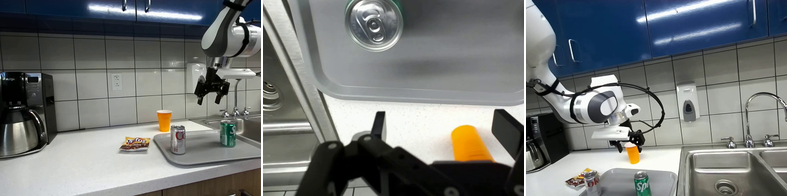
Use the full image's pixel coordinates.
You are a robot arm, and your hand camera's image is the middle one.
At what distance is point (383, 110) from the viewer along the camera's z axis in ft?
1.313

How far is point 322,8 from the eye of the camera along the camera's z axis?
0.906 ft

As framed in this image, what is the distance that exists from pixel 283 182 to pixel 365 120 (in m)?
0.398

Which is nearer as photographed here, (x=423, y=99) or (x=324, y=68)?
(x=324, y=68)

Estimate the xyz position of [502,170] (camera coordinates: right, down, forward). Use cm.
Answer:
(4.9, 3.2, 8.7)

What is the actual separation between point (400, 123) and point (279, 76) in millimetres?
331

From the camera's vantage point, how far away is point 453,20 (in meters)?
0.284

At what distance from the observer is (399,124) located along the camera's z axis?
0.429m

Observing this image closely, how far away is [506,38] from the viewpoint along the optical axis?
0.301 meters

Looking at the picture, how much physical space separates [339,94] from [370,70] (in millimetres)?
72

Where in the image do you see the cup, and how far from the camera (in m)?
(470, 144), 0.378 m

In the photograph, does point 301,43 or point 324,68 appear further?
point 324,68

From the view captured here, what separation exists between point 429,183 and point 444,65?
0.283 m

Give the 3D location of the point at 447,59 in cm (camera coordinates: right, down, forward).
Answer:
(8.9, -6.5, 32.4)

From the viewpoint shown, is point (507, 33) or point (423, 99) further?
point (423, 99)

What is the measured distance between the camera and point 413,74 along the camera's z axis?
34.4 cm

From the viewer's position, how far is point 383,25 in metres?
0.187

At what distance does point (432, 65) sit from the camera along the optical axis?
0.332 m
